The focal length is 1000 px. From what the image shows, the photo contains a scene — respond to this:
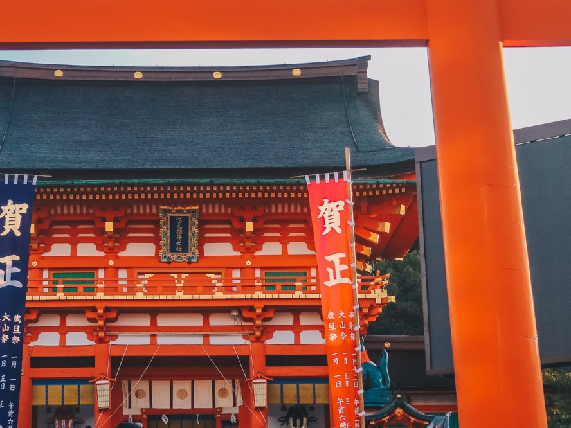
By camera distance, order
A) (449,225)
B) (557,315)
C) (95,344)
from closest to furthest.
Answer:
1. (449,225)
2. (557,315)
3. (95,344)

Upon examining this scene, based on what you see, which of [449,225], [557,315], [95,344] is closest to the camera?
[449,225]

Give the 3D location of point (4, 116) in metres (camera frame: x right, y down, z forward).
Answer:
(-7.75, -2.69, 27.08)

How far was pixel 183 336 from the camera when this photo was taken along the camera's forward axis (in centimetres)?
2311

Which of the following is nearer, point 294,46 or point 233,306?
point 294,46

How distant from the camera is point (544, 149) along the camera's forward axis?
17018 millimetres

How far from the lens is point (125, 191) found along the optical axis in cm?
2240

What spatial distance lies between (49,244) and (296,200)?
589 cm

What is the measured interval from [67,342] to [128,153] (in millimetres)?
5384

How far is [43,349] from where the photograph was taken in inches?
892

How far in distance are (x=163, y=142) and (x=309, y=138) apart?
390 centimetres

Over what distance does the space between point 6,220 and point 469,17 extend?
10.1m

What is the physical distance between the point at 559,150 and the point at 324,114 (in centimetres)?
1196

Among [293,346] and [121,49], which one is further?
[293,346]

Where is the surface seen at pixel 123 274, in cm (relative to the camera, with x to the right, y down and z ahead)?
(-380, 141, 2329)

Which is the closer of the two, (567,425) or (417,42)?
(417,42)

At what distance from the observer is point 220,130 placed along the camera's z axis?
27.4 m

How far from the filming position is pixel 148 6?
8127mm

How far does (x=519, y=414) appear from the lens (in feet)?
24.3

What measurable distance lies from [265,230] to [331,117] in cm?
545

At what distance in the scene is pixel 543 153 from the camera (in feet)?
55.9

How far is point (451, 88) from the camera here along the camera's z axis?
8.00m

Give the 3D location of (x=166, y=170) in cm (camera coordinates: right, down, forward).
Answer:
(-282, -103, 2368)
